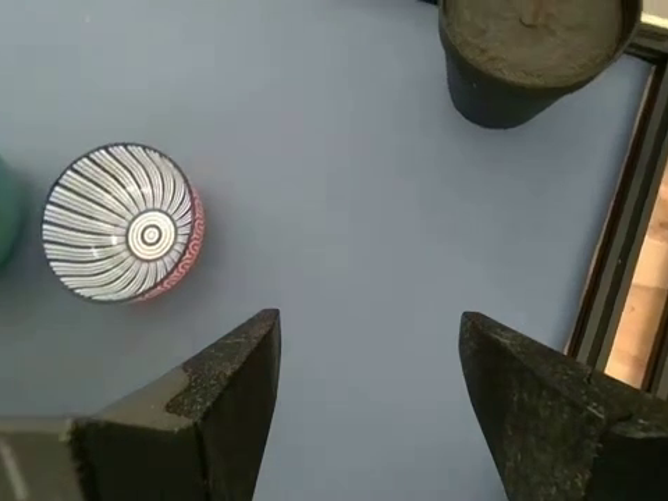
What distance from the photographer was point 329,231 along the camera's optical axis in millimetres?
360

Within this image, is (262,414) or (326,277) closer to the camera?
(262,414)

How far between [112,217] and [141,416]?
33.1 centimetres

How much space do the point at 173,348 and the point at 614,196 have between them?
36.0 cm

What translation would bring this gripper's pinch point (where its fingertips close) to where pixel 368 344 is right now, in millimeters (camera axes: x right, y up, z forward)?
(16, -51, 231)

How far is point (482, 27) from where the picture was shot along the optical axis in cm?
29.3

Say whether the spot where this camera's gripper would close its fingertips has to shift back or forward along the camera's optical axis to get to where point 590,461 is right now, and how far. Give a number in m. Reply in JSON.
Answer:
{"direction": "back", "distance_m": 0.048}

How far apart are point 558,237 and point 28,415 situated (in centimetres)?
43.6

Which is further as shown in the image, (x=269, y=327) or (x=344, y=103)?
(x=344, y=103)

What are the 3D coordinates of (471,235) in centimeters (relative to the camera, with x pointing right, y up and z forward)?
(10.5, 1.1, 34.9)

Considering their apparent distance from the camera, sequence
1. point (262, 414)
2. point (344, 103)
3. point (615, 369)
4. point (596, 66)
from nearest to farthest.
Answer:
point (262, 414), point (596, 66), point (615, 369), point (344, 103)

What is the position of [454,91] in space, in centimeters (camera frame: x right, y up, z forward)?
(9.3, 12.3, 35.0)

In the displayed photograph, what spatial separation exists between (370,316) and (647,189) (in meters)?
0.225

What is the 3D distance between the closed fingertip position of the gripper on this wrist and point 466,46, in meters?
0.248

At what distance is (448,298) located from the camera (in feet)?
1.121

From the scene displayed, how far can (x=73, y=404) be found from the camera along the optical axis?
0.350 meters

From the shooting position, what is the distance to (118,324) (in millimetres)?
360

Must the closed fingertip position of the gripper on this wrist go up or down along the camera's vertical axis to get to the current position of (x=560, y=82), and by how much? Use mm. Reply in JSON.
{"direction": "up", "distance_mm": 121}

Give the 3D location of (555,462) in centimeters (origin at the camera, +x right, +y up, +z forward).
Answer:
(3.4, -3.3, 6.9)

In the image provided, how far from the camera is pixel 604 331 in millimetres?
318

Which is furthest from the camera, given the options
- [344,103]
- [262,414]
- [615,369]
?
[344,103]

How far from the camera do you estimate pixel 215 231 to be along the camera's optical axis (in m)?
0.368

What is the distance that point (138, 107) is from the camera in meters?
0.394

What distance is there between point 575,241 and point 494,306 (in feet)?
0.261

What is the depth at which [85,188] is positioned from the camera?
338 millimetres

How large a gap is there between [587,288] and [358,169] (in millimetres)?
195

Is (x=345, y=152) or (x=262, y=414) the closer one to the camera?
(x=262, y=414)
